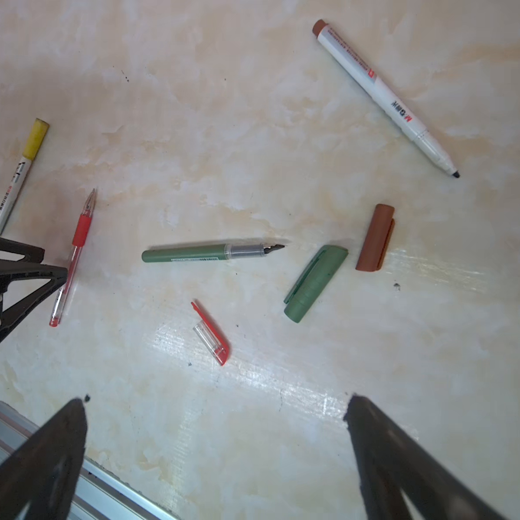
Determine if the green cap seen at (315, 284) is positioned left of the end effector. Answer: no
The brown cap seen at (375, 238) is on the left or the right of the end effector? Answer: right
How far is the green pen laterally from where the fingertips are? Answer in m. Positive means right. Answer: -0.009
Find the distance between the red cap seen at (213, 335) and the camera. Answer in m. Answer: 0.237
How far does the TCP still need to travel forward to reach the level of the brown cap seen at (375, 238)? Answer in m. Answer: 0.106
Need the vertical delta between the gripper's pointing axis and the brown cap seen at (375, 238) in gripper coordinates. Answer in m. Count up as positive. Answer: 0.009
